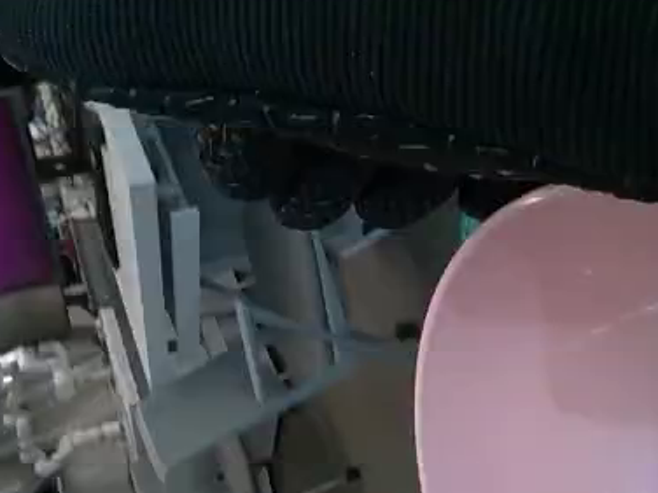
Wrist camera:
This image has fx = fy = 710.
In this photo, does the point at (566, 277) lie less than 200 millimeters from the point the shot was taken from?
yes
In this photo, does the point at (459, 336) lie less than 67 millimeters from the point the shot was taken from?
no
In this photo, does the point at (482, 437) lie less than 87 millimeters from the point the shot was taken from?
no
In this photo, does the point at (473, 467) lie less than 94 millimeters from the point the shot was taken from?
no
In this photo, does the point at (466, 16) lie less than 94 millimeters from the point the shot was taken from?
yes
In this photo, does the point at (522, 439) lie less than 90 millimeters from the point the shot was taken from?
no
